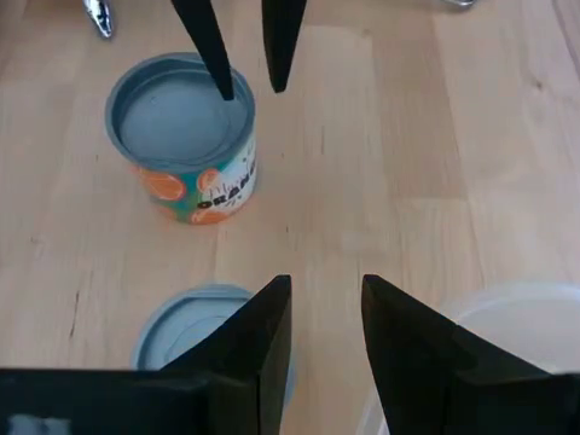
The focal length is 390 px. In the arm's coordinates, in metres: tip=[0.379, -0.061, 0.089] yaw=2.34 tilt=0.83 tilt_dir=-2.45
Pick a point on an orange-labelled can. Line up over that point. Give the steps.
Orange-labelled can: pixel (190, 139)
Where the gripper would land: (296, 346)
Gap right in the picture ~ -0.050 m
Gap up in the picture ~ 0.078 m
Picture right, in the arm's axes = (cos(yaw), sin(yaw)) = (cos(2.34), sin(2.34)) = (-0.696, 0.718)
Picture up, in the arm's axes = (-sin(yaw), cos(yaw)) = (-0.718, -0.696)
Move = gap right * picture right + gap up * picture up = -0.050 * (-0.696, 0.718) + 0.078 * (-0.718, -0.696) = (-0.021, -0.090) m
Goal = tip + move = (0.379, -0.061) + (-0.021, -0.090) = (0.358, -0.151) m
Length of the move = sqrt((-0.021)**2 + (-0.090)**2) = 0.092 m
Lined up before moving (within 0.02 m)? 0.092 >= 0.02, so no
